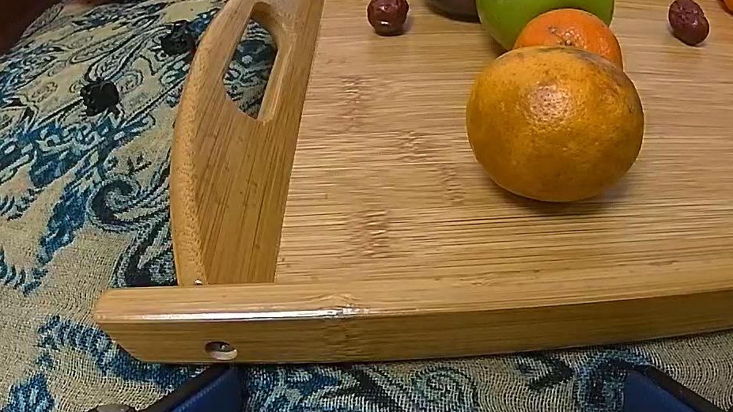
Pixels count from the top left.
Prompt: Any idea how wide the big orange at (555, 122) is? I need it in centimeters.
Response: Looks like 5.1 centimeters.

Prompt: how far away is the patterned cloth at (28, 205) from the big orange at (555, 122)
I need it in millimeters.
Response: It comes to 206 millimeters.

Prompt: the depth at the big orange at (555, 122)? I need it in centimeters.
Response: Somewhere near 15.1 centimeters.

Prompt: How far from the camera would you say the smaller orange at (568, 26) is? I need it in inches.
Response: It's 7.8 inches away.

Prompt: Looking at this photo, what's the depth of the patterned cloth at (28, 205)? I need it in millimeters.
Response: It's 201 millimeters away.

